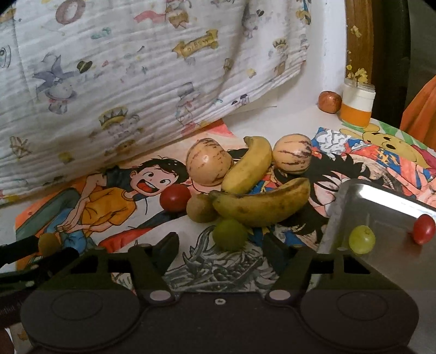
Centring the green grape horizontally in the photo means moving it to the left.
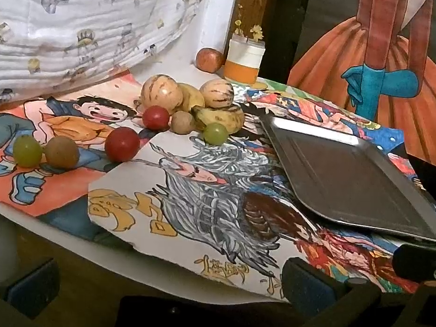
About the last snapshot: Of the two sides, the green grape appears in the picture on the left.
